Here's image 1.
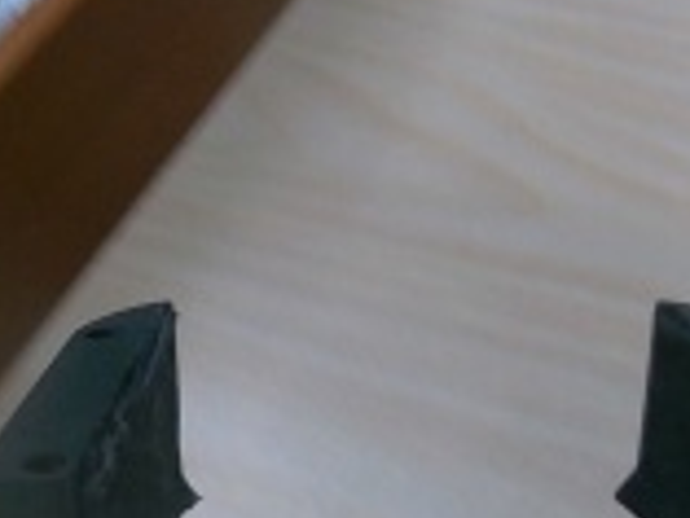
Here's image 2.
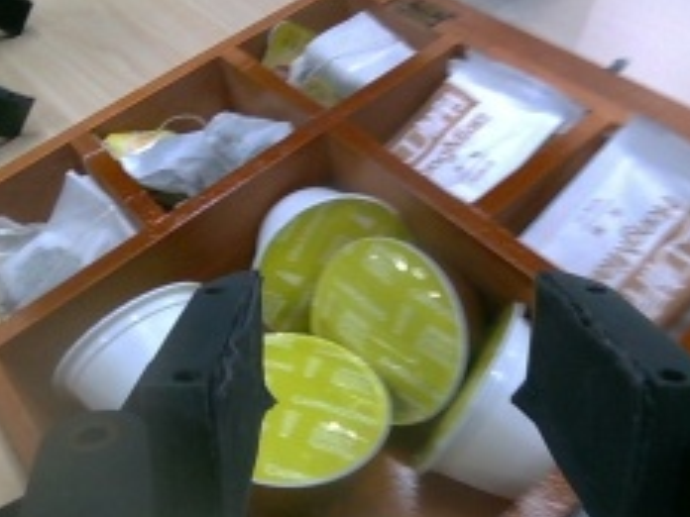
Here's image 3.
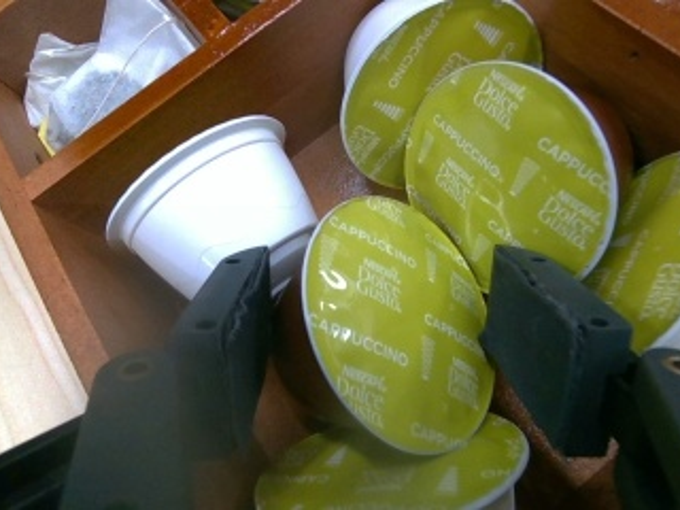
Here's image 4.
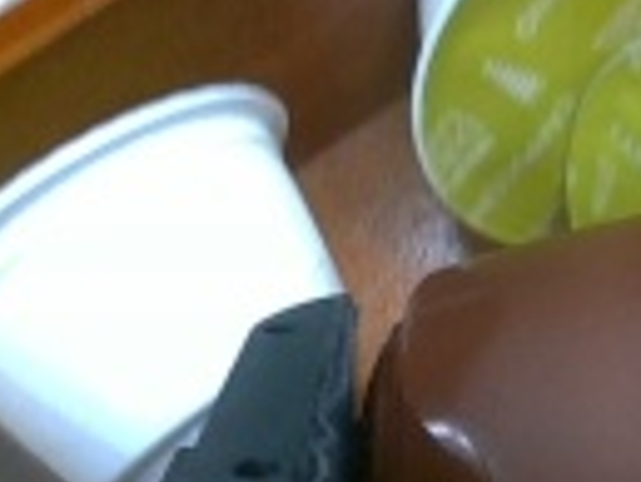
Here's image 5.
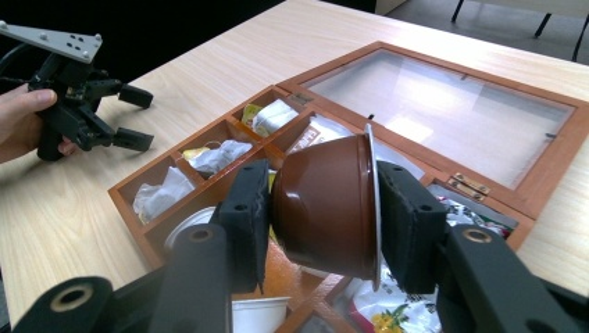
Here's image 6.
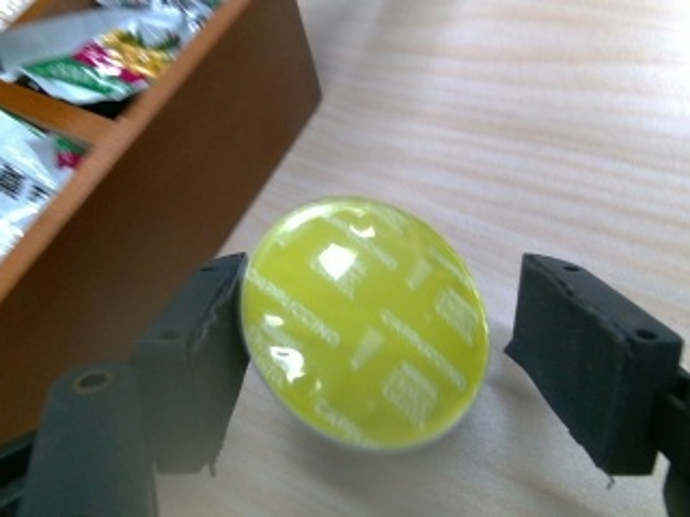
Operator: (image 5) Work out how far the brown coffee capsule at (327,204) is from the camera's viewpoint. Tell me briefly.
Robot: Approximately 8.6 centimeters.
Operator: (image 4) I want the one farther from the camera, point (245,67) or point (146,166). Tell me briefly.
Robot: Point (245,67), by depth.
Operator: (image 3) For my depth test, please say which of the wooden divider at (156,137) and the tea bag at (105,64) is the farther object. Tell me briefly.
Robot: My answer is the tea bag.
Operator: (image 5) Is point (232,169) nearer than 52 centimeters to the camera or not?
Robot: Yes.
